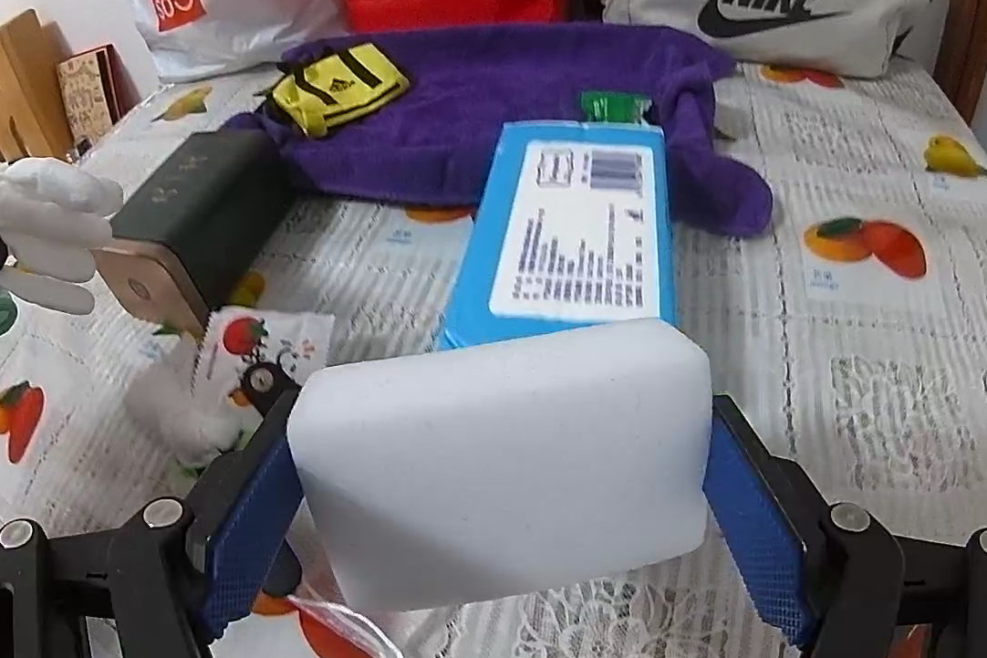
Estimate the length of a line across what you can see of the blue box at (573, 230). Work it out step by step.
Physical span ≈ 8.6 cm
Opposite edges: (472, 236), (670, 225)
Span in pixels = √((670 - 472)² + (236 - 225)²) = 198 px
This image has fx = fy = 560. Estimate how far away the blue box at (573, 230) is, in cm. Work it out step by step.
Depth = focal length · physical span / span in pixels = 560 · 8.6 / 198 = 24.3 cm
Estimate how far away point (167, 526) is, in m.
0.064
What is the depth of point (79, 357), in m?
0.279
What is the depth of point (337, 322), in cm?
29.1
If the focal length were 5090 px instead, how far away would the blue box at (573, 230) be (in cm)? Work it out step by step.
Depth = focal length · physical span / span in pixels = 5090 · 8.6 / 198 = 221.1 cm
